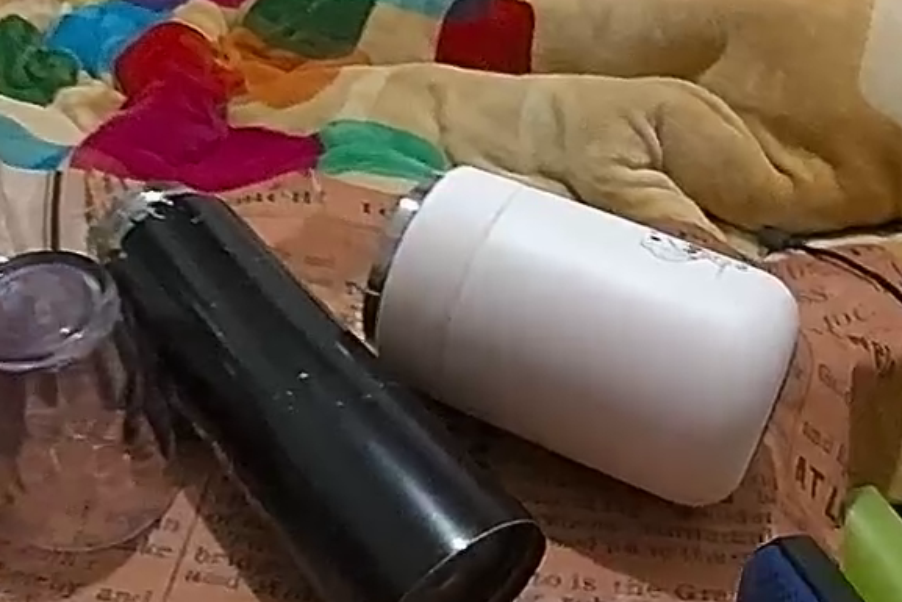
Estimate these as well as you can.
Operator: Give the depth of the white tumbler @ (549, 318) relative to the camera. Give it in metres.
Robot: It's 0.295 m away.
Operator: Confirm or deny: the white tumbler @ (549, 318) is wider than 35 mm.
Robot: Yep.
